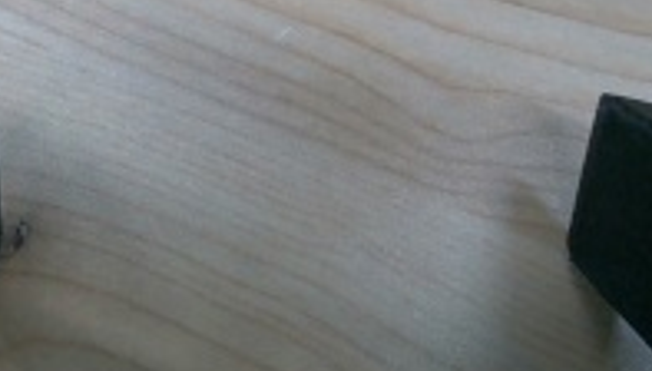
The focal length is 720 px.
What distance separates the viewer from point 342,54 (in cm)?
11.5

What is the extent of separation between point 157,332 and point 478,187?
5.0 cm

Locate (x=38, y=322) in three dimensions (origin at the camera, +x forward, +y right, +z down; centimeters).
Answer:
(9.4, -3.8, 1.8)

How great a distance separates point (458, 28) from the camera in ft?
0.392

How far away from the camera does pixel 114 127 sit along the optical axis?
0.344 feet

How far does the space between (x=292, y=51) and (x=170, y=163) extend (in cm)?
2.7

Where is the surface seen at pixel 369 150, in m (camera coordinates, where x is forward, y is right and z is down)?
(0.109, 0.006, -0.005)

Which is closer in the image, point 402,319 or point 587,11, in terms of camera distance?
point 402,319

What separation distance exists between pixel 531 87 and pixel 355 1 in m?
0.031

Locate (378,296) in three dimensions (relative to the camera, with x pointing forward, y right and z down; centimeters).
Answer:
(10.2, 0.7, 1.5)

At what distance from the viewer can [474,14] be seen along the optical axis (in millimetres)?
121

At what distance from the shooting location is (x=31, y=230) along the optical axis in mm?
98

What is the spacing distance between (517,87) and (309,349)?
5.2 cm

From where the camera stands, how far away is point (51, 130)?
0.103 m

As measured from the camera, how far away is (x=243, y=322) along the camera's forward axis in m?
0.098

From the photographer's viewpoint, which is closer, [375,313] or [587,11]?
[375,313]

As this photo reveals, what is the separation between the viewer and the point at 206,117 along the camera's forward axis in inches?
4.23

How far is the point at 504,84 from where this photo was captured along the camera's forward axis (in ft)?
0.382

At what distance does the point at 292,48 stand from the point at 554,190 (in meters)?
0.044
